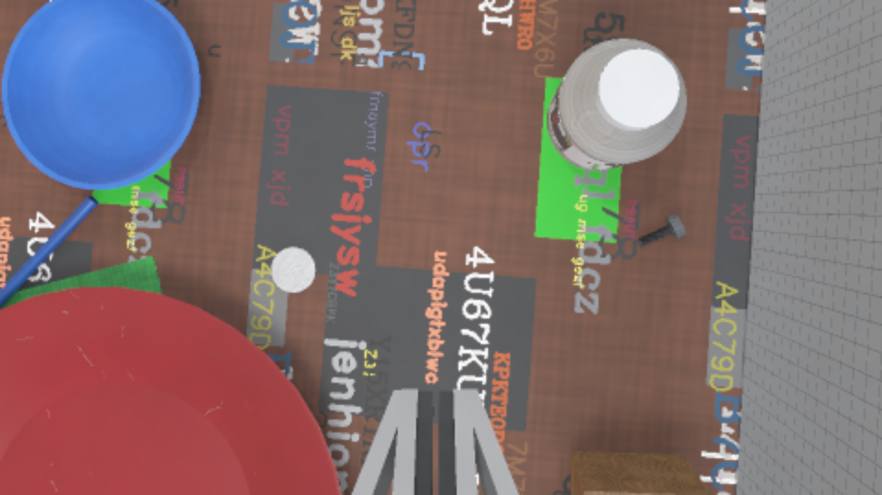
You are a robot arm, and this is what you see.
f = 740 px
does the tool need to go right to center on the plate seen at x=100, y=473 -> no
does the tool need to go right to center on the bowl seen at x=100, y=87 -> no
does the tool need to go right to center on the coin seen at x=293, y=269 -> no
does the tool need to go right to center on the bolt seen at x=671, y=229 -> yes
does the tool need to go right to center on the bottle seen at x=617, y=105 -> yes
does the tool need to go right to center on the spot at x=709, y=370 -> yes
